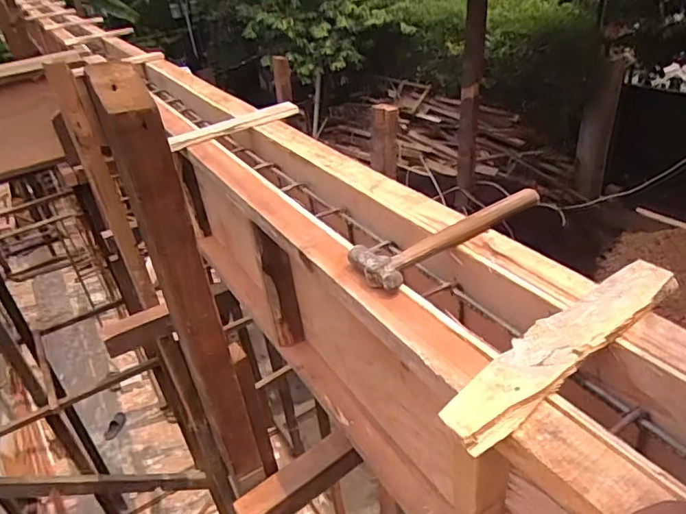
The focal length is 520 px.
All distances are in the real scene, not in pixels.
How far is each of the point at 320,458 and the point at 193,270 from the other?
1.554ft

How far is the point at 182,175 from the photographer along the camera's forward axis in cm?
137.9

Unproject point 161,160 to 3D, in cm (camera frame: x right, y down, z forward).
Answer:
(-19.5, -10.4, 55.6)

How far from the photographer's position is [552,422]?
48.8cm

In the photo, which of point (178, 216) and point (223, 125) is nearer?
point (178, 216)

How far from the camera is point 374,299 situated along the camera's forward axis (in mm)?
659

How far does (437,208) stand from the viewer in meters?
0.817

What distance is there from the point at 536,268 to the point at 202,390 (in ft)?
1.622

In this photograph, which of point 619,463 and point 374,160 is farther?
point 374,160

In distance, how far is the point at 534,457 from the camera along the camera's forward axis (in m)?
0.463

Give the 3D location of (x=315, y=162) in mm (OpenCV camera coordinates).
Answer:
(-54, -190, 1033)

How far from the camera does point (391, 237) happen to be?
0.847 m

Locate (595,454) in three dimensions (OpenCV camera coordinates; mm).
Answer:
(224, 175, 457)

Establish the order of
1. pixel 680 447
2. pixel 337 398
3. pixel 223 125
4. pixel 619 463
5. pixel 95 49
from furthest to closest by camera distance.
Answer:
pixel 95 49 > pixel 223 125 > pixel 337 398 > pixel 680 447 > pixel 619 463

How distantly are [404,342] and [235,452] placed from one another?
403 millimetres

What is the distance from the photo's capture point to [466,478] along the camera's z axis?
23.82 inches

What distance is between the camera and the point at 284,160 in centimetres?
111.7

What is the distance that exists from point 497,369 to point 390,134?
1057mm

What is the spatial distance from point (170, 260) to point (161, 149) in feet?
0.459

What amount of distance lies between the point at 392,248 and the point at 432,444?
0.308 meters

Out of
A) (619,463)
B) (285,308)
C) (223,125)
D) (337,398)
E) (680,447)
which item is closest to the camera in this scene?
(619,463)

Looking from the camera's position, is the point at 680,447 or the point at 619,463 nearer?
the point at 619,463

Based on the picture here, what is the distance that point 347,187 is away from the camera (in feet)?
3.049
